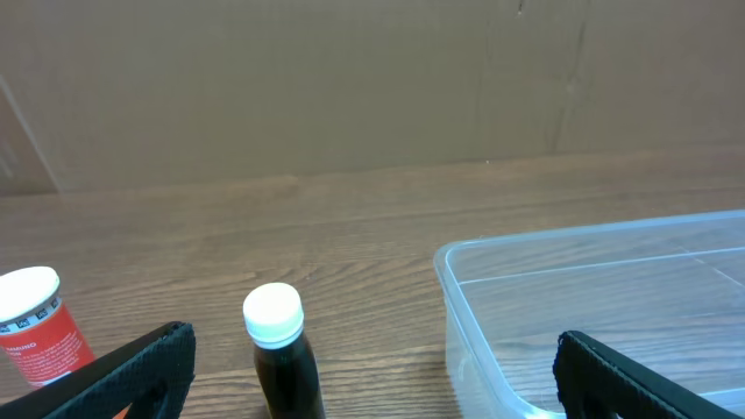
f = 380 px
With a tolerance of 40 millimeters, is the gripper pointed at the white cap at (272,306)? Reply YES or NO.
NO

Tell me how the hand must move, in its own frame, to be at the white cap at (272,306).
51 millimeters to the left, 54 millimeters down, 78 millimeters forward

